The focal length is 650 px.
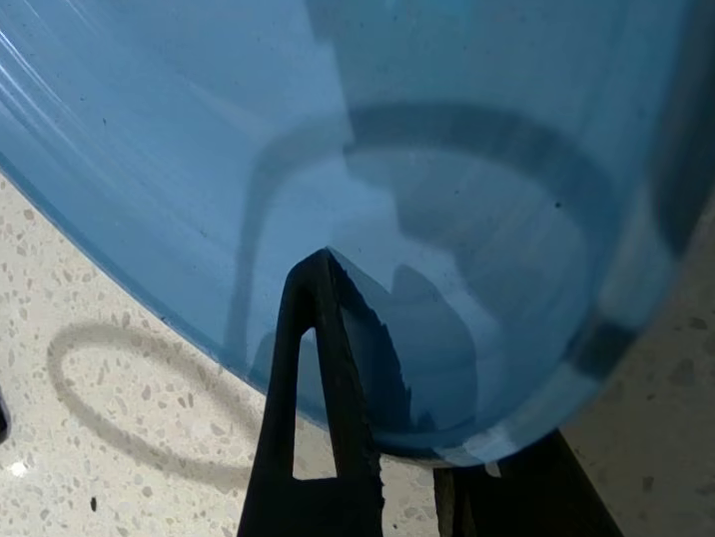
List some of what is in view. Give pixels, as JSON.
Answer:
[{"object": "wide light blue shallow plate", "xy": [344, 143]}]

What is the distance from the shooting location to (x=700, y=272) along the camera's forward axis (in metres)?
0.108

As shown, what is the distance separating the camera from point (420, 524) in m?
0.138

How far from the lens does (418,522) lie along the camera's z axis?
138mm

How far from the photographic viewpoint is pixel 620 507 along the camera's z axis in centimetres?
11.8

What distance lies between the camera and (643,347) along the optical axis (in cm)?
11.4

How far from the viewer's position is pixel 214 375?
0.164m
